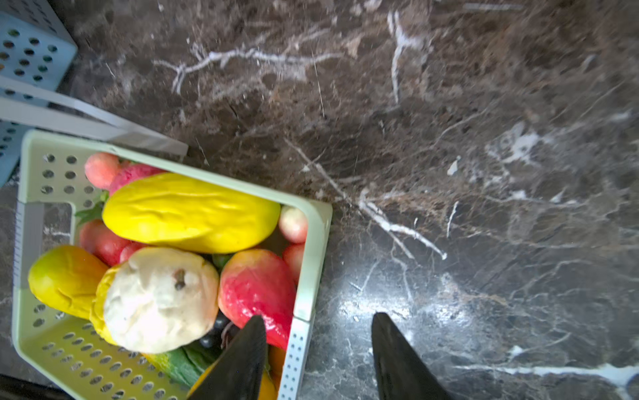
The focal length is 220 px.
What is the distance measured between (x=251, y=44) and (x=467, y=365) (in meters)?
0.33

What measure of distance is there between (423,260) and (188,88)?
11.55 inches

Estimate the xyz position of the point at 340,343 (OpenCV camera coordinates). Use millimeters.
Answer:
(20, 128, 211)

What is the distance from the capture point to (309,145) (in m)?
0.21

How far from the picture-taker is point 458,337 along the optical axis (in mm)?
181

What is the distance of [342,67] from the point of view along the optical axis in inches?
7.90

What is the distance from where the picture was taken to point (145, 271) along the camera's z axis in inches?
5.36

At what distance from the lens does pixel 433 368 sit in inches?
7.39

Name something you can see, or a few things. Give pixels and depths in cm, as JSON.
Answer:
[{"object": "red fruit", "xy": [255, 287], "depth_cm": 14.9}]

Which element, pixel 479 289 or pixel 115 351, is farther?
pixel 115 351

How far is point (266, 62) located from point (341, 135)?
0.10 metres

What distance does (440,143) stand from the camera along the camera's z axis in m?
0.18

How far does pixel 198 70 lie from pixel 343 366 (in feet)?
1.06

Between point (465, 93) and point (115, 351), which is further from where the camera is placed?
point (115, 351)

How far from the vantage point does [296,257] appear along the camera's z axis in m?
0.18

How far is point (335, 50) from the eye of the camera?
0.662ft

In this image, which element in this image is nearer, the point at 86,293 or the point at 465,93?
the point at 465,93

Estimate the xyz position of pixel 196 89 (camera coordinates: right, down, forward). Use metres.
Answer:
(-0.136, -0.113, 0.248)
